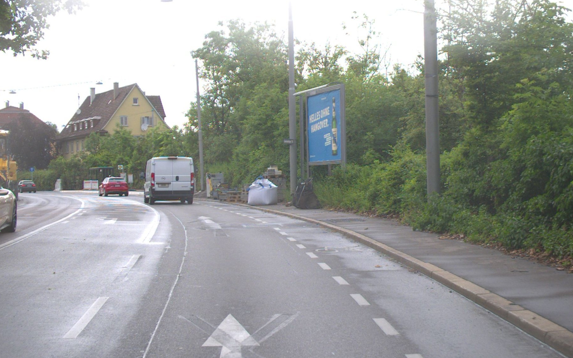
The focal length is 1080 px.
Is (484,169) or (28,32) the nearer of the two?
(484,169)

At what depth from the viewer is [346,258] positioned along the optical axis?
17347 mm

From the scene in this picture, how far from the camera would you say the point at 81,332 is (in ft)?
32.8

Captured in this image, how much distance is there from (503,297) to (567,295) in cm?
70

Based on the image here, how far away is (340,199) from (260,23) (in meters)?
38.6

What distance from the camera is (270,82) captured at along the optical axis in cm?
7264

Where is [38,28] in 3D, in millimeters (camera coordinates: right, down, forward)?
(-5747, -3454, 25039)

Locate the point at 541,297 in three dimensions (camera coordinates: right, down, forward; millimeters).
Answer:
(2638, 1218, 11186)

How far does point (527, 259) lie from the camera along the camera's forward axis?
15.3 m

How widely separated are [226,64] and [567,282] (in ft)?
221

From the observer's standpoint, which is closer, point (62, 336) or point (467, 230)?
point (62, 336)

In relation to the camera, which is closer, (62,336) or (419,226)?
(62,336)

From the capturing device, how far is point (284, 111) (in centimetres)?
5969

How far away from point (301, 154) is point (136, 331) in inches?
1288

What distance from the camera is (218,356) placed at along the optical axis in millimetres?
8671

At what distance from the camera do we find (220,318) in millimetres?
10818

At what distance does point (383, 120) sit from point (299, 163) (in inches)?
340

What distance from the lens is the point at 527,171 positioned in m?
17.7

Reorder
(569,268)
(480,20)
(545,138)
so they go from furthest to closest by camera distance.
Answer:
(480,20), (545,138), (569,268)

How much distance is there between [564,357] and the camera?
341 inches

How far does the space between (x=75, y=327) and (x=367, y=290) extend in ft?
12.8

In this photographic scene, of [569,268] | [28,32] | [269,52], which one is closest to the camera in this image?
[569,268]

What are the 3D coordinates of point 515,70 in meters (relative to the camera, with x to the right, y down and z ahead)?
(4.40, -2.07, 20.85)
